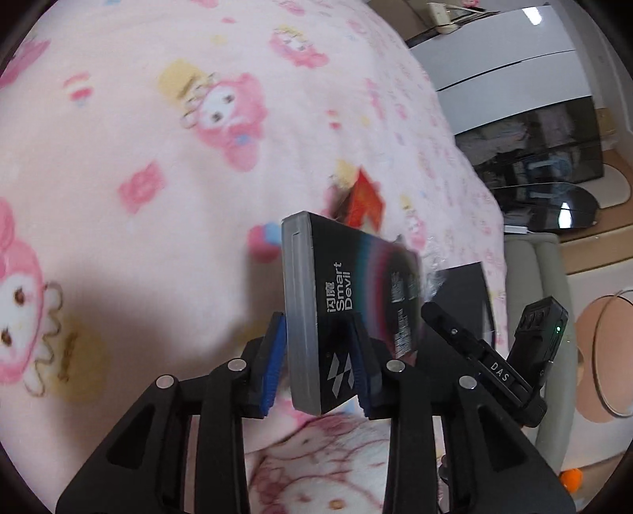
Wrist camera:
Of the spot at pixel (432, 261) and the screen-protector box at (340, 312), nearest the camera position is the screen-protector box at (340, 312).
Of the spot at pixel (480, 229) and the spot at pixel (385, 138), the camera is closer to the spot at pixel (385, 138).
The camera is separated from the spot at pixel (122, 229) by 3.6 inches.
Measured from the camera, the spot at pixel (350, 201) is 8.0 inches away.
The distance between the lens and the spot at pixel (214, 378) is 2.6 inches.
